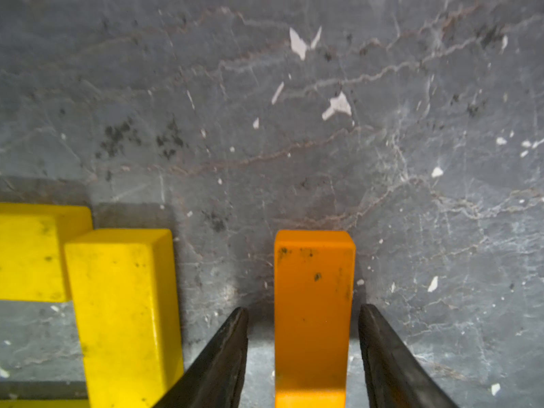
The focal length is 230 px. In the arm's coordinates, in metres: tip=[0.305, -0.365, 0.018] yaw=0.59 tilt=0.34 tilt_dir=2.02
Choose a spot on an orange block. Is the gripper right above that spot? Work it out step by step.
Orange block: pixel (313, 269)
Spot straight below the gripper: (304, 324)
Offset right in the picture ≈ 0.003 m
Offset up in the picture ≈ 0.029 m
Picture right, in the arm's axes = (cos(yaw), sin(yaw)) = (cos(0.59), sin(0.59)) = (0.831, 0.556)
Picture up, in the arm's axes = (-sin(yaw), cos(yaw)) = (-0.556, 0.831)
Move = offset right × picture right + offset up × picture up = 0.003 × (0.831, 0.556) + 0.029 × (-0.556, 0.831) = (-0.014, 0.026) m
New position = tip + move = (0.305, -0.365) + (-0.014, 0.026) = (0.291, -0.339) m
Distance to move = √((-0.014)² + 0.026²) = 0.030 m
Lined up (within 0.02 m)? 0.030 ≥ 0.02, so no
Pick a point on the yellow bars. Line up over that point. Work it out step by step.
Yellow bars: pixel (123, 300)
Spot straight below the gripper: (304, 324)
Offset right in the picture ≈ -0.063 m
Offset up in the picture ≈ 0.018 m
Picture right, in the arm's axes = (cos(yaw), sin(yaw)) = (cos(0.59), sin(0.59)) = (0.831, 0.556)
Picture up, in the arm's axes = (-sin(yaw), cos(yaw)) = (-0.556, 0.831)
Move = offset right × picture right + offset up × picture up = -0.063 × (0.831, 0.556) + 0.018 × (-0.556, 0.831) = (-0.062, -0.020) m
New position = tip + move = (0.305, -0.365) + (-0.062, -0.020) = (0.243, -0.385) m
Distance to move = √((-0.062)² + (-0.020)²) = 0.065 m
Lined up before moving (within 0.02 m)? 0.065 ≥ 0.02, so no
